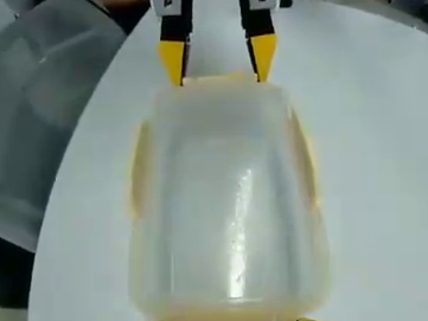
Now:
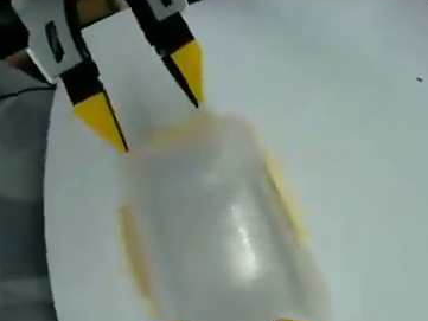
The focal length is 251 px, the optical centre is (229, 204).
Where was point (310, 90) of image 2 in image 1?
[363, 107]
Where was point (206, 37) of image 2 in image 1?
[284, 36]
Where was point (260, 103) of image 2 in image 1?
[314, 101]
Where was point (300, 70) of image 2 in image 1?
[359, 89]
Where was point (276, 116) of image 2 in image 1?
[326, 116]
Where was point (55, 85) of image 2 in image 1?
[133, 30]
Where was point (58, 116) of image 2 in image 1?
[127, 54]
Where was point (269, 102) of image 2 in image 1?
[323, 103]
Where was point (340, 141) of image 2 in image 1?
[378, 157]
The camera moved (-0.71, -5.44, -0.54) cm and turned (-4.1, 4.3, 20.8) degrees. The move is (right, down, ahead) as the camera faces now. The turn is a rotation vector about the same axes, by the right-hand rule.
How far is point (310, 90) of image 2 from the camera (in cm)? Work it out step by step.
In image 1: (363, 107)
Lens distortion: too large to triangulate
Estimated depth ≈ 28.7 cm
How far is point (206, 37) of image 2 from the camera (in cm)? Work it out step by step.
In image 1: (284, 36)
Lens distortion: too large to triangulate
Estimated depth ≈ 34.8 cm
